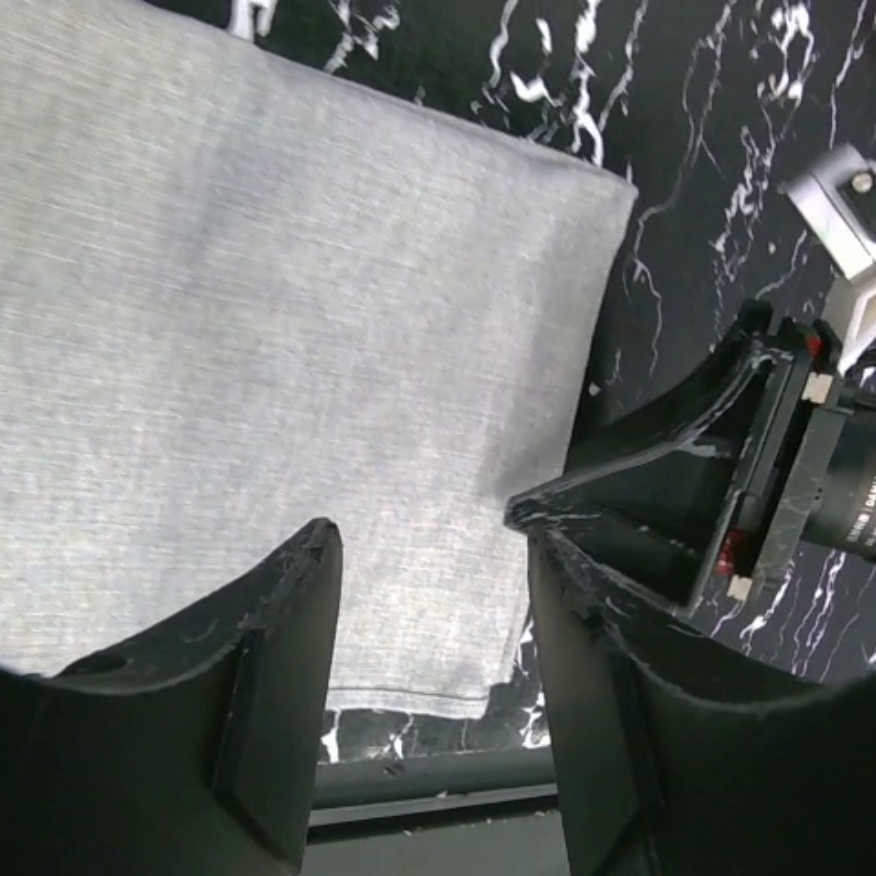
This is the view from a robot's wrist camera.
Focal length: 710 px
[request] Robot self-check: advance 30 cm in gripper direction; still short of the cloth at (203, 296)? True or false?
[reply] False.
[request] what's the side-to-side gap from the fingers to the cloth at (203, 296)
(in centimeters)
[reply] Left: 8.4 cm.
